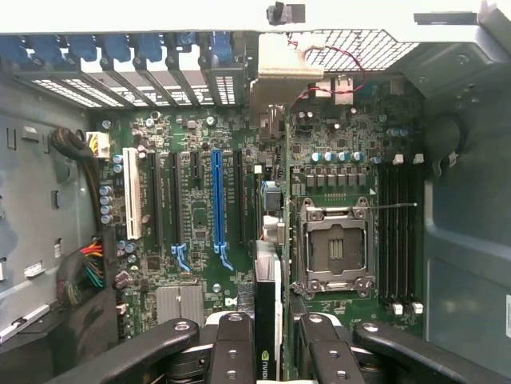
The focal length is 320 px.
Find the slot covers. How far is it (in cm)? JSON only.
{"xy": [120, 57], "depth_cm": 18.8}
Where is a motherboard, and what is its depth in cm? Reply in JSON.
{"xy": [196, 233], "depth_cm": 31.0}
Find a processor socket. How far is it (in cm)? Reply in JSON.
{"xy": [334, 248], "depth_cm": 31.5}
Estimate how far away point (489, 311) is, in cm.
23.7
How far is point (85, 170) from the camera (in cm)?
29.0
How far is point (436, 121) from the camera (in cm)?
29.0
